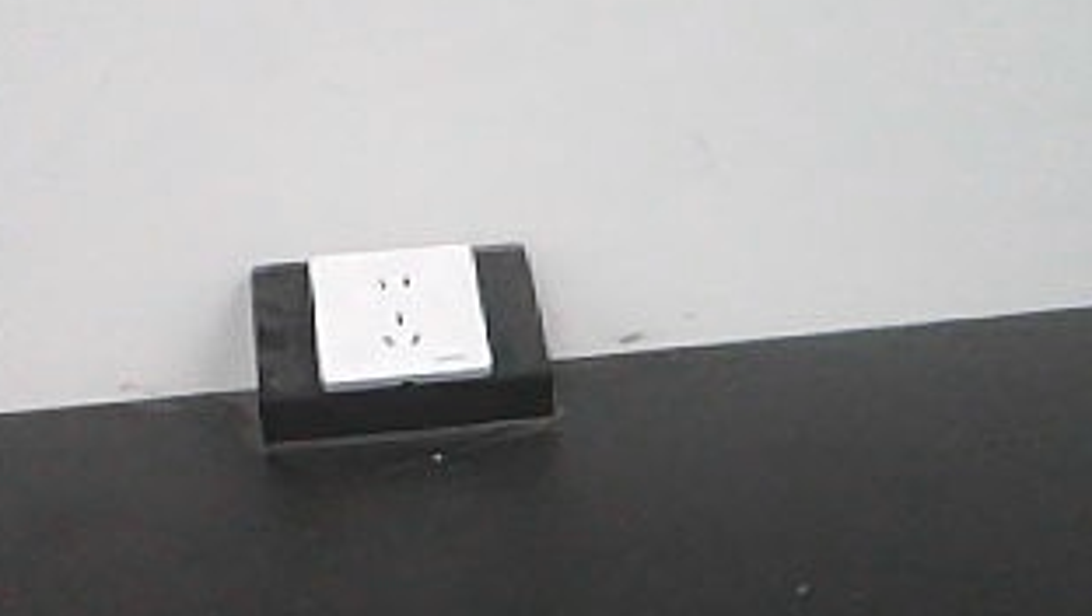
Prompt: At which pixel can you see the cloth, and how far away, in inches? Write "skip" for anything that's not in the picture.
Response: skip

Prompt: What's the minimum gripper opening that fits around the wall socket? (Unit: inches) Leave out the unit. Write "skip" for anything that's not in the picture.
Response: 3.2

